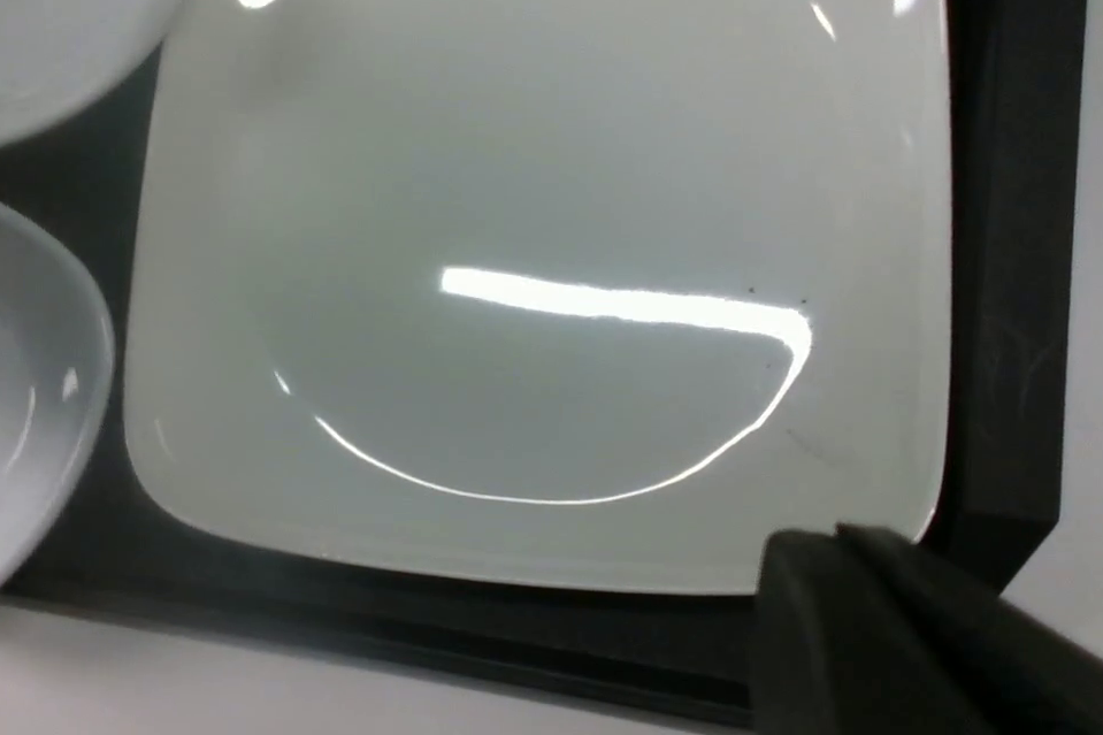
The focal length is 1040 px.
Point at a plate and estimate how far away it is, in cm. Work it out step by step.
Pixel: (539, 313)
Opposite edges: (137, 250), (949, 250)
Size in the image = 949 - 137 = 812 px
True size ≈ 25.2 cm
Depth = focal length * true size / size in the image = 1040 * 25.2 / 812 = 32.3 cm
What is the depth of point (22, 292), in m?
0.329
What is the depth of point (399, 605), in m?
0.308
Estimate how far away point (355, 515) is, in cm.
31.3
